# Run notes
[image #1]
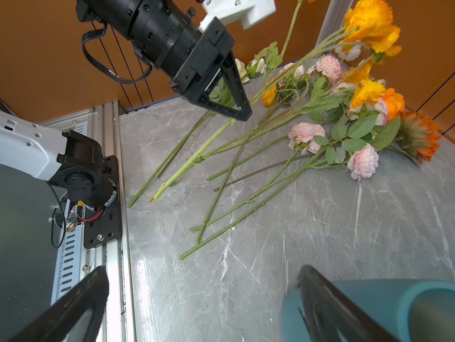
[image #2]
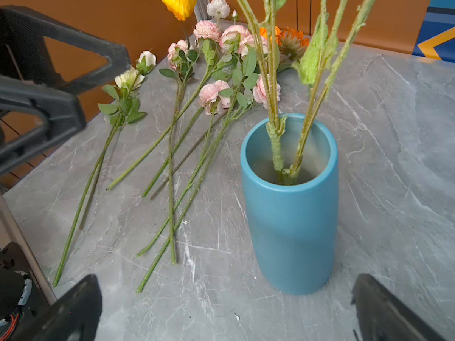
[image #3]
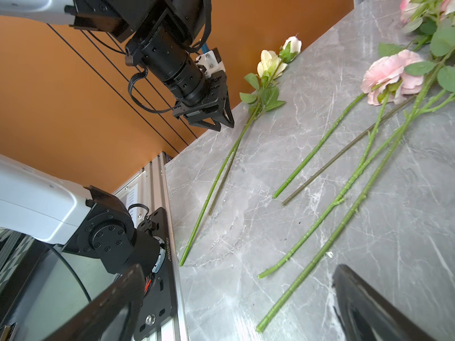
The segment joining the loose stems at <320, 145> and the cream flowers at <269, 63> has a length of 11 inches.
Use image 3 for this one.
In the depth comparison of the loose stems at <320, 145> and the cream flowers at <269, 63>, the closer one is the loose stems.
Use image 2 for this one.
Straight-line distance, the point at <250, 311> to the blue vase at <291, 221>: 8 inches.
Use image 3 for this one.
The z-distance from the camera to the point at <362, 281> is 3 inches.
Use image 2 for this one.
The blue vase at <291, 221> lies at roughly 8 inches from the camera.
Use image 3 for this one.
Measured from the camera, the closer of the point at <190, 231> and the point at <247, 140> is the point at <190, 231>.
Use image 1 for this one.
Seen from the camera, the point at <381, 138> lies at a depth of 17 inches.
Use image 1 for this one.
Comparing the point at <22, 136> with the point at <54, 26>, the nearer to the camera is the point at <22, 136>.
